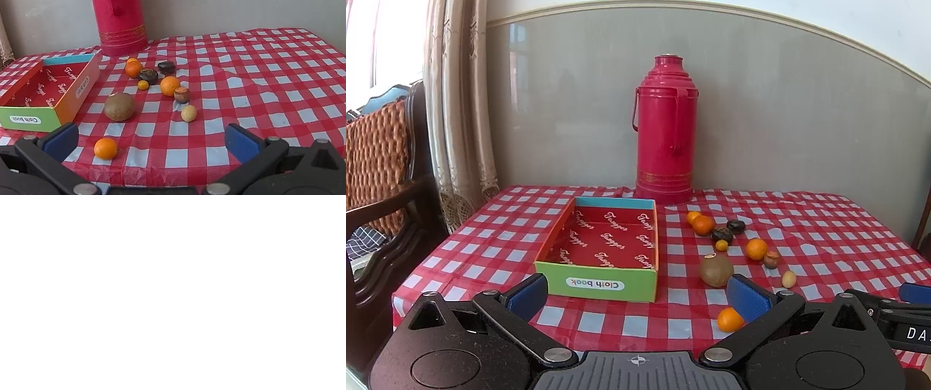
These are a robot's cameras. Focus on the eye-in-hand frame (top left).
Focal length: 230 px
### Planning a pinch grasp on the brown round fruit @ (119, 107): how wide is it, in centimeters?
approximately 5.5 cm

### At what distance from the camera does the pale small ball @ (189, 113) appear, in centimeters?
approximately 35.0 cm

